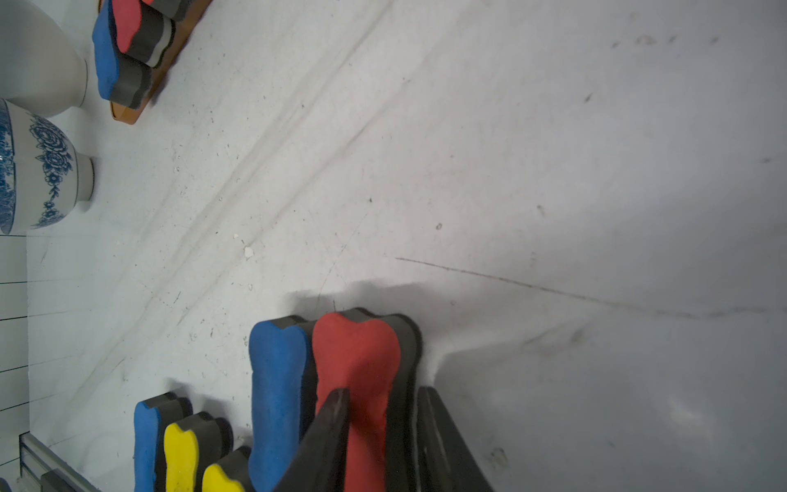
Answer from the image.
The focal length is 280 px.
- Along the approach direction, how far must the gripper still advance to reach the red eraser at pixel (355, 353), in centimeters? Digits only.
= 1.0
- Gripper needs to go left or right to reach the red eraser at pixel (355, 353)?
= left
